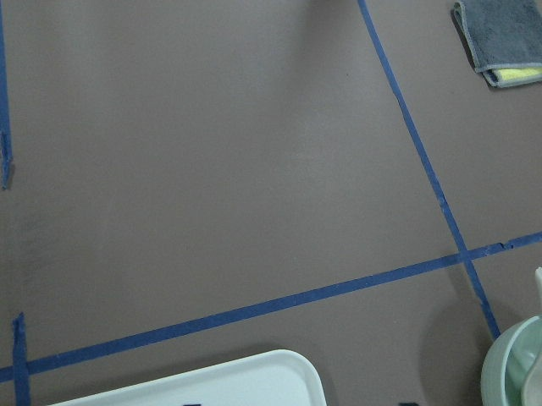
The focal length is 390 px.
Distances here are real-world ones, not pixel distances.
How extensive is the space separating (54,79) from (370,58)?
33.3cm

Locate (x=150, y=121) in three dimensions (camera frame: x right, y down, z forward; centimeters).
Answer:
(-11.5, -8.0, 37.3)

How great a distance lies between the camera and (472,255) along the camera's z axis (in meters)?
0.396

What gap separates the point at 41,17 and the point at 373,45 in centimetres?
35.5

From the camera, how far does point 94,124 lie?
0.361m

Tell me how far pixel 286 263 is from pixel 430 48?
1.075ft

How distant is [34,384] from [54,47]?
0.300 meters

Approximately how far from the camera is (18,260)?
0.311 meters

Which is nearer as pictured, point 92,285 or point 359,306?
point 92,285

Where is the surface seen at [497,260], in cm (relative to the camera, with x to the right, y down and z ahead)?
(23.0, 5.6, 40.0)

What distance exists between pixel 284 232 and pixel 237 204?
0.051 meters

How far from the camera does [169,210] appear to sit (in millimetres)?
349

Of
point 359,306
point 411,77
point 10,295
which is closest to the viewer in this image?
point 10,295

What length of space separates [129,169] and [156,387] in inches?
7.23

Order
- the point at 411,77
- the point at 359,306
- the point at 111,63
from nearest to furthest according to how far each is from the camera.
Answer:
the point at 359,306 < the point at 111,63 < the point at 411,77

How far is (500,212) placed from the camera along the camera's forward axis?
420 mm

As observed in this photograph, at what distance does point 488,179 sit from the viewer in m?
0.432

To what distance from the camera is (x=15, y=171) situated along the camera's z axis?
333mm

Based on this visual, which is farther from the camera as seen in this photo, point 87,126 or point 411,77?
point 411,77

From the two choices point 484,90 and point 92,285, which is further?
point 484,90

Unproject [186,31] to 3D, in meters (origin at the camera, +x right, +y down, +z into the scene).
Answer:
(-0.089, -0.183, 0.415)

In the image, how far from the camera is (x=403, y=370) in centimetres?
34.4

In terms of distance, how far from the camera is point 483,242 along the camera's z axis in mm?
404
